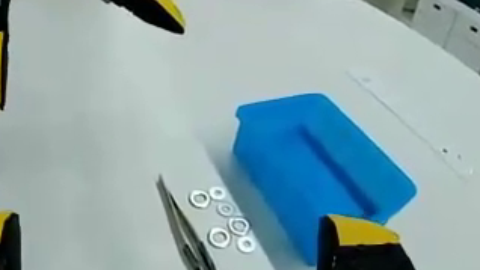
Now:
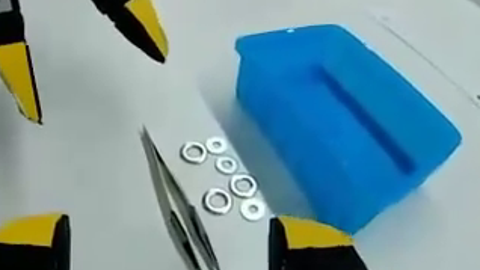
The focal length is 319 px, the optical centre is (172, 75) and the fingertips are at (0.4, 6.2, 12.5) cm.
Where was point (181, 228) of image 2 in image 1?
[193, 258]
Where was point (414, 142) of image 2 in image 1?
[377, 193]
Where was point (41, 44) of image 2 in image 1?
[46, 86]
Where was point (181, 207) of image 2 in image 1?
[192, 241]
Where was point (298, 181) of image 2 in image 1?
[281, 223]
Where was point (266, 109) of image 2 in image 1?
[258, 165]
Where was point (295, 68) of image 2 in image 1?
[283, 130]
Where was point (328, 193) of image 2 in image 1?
[305, 233]
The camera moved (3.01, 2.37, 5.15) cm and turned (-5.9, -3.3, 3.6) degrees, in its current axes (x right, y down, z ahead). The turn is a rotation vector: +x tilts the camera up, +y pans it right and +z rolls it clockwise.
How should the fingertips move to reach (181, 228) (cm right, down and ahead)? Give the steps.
Same point in image 1: (193, 258)
Lens distortion: too large to triangulate
Depth by eye ≈ 17.2 cm
Right of the camera ≈ 0.6 cm
Down from the camera ≈ 9.0 cm
Offset = (right, down, depth) - fingertips = (0.6, 9.0, 17.2) - (0.4, 6.2, 12.5) = (0.2, 2.8, 4.7) cm
Is that point where the fingertips would close? no
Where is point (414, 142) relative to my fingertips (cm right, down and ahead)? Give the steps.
Same point in image 1: (377, 193)
Lens distortion: too large to triangulate
Depth by eye ≈ 19.7 cm
Right of the camera ≈ 19.3 cm
Down from the camera ≈ 5.4 cm
Offset = (right, down, depth) - fingertips = (19.3, 5.4, 19.7) - (0.4, 6.2, 12.5) = (18.9, -0.8, 7.2) cm
Is that point where the fingertips would close? no
